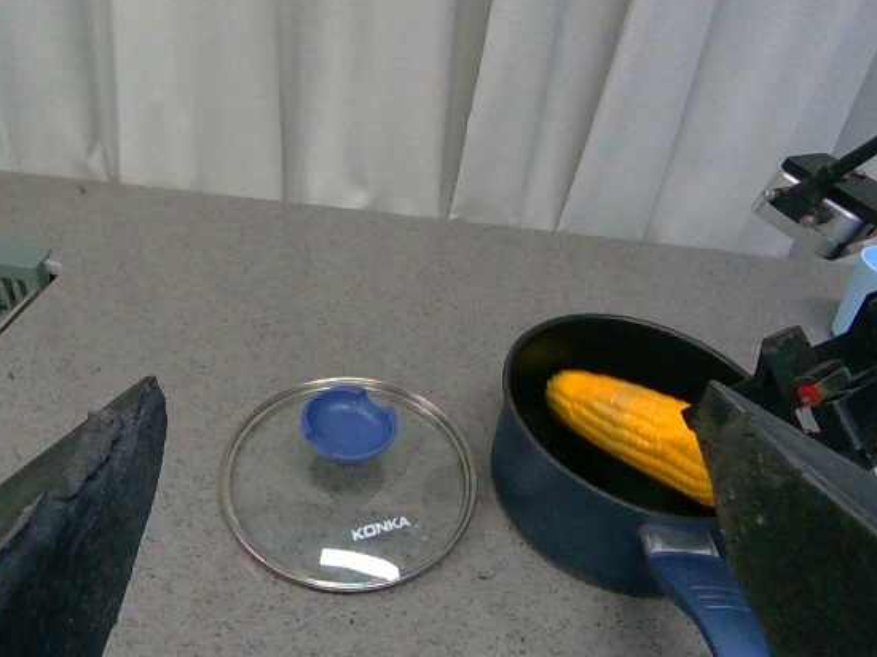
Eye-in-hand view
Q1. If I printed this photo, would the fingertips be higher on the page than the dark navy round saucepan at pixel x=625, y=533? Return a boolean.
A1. True

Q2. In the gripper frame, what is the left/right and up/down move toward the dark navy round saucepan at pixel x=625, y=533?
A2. Right: 12.5 cm and down: 21.1 cm

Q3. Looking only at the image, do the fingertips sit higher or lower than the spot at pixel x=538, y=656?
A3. Higher

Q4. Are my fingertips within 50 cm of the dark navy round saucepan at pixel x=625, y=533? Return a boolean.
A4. True

